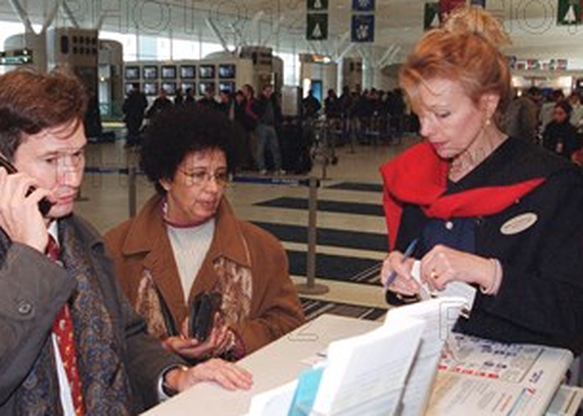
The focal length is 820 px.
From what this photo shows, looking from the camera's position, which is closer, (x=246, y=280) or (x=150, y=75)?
(x=246, y=280)

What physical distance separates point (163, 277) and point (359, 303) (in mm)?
4209

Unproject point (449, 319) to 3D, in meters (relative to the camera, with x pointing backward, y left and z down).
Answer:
(-1.41, -0.27, 0.19)

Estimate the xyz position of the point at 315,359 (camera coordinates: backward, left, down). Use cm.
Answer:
(-210, -6, 39)

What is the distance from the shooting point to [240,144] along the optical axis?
3.43 m

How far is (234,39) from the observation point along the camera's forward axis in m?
35.4

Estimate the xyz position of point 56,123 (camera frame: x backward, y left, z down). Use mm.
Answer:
(-2038, 590, -211)

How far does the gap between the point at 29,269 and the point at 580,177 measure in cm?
145

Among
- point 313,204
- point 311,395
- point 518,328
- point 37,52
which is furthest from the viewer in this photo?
point 37,52

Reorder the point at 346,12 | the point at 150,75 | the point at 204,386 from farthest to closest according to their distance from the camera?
1. the point at 346,12
2. the point at 150,75
3. the point at 204,386

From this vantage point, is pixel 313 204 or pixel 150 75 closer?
pixel 313 204

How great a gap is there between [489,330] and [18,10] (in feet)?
79.5

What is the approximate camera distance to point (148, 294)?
2999 millimetres

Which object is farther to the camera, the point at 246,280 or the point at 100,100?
the point at 100,100

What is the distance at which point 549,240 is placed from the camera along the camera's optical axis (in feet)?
7.17

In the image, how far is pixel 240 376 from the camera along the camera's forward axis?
1.91 meters

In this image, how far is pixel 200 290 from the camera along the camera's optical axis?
3038 mm

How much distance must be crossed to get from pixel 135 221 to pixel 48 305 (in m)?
1.46

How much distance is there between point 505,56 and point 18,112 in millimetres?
1317

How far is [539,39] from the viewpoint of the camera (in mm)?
43963

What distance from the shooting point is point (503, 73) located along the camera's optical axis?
2292mm

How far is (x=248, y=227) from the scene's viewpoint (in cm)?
328

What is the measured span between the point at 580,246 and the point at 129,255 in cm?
161
